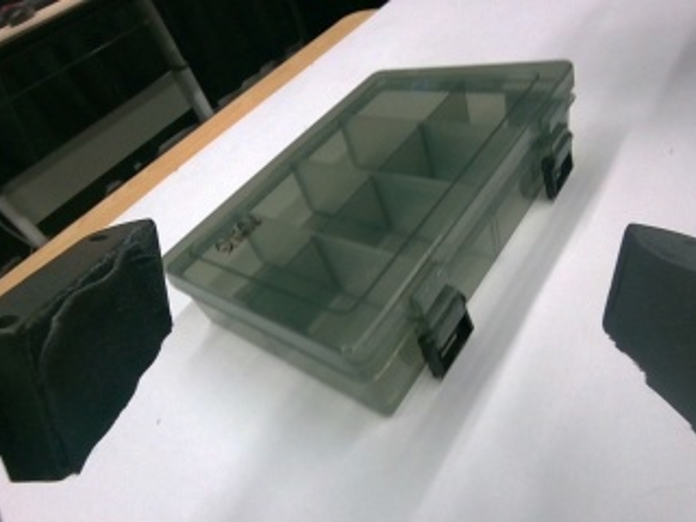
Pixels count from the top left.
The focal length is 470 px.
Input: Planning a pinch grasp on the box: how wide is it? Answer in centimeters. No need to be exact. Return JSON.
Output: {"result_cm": 21}
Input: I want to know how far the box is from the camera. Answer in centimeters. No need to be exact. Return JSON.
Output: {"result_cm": 26}
